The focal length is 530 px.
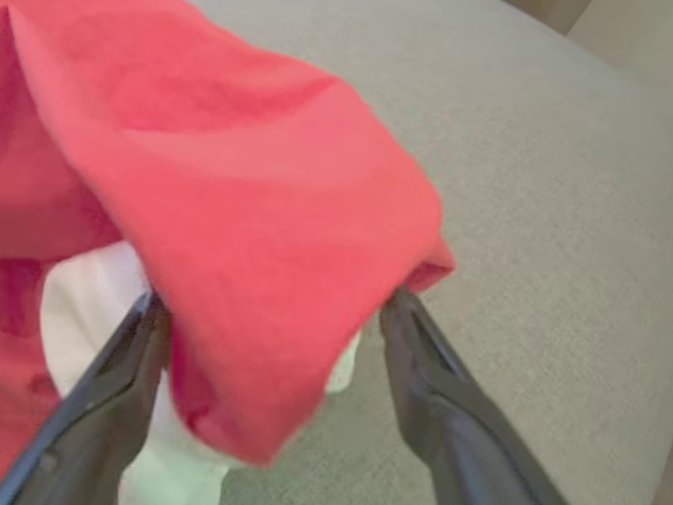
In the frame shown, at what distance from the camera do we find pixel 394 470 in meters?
0.20

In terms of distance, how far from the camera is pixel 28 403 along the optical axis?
0.14 m

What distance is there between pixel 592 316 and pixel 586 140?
22.9 centimetres

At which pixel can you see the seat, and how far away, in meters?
[547,156], 0.438 meters

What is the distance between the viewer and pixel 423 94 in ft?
1.43

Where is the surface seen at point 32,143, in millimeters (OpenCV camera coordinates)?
(-77, -27, 124)

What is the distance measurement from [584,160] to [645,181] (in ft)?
0.20

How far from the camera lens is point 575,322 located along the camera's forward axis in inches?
12.18

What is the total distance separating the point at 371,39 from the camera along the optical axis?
1.586 ft

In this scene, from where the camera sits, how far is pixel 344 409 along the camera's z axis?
206 mm

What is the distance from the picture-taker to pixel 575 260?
0.35 meters

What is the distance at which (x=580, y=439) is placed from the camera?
0.838 ft

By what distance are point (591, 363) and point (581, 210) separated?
144 millimetres

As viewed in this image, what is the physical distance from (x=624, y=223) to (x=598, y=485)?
225mm

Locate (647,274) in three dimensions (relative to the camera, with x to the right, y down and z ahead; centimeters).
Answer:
(20.2, 1.4, 37.4)
